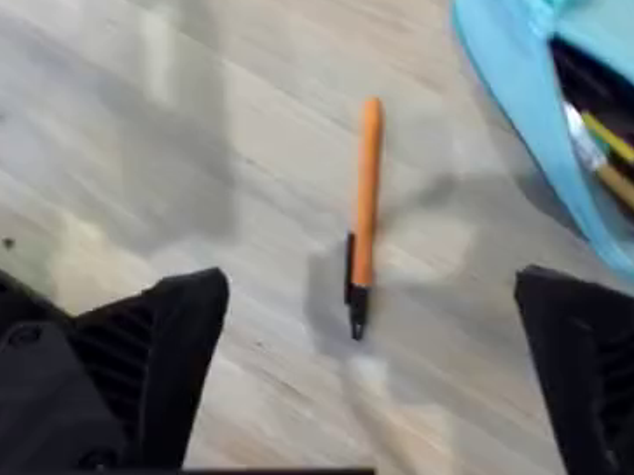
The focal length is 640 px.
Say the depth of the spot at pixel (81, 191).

Approx. 42.9 cm.

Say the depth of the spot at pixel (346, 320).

Approx. 39.4 cm.

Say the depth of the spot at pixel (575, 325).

Approx. 14.8 cm.

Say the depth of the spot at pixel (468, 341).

Approx. 37.8 cm.

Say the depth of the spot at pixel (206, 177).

Approx. 40.9 cm.

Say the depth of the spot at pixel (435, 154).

Approx. 37.6 cm.

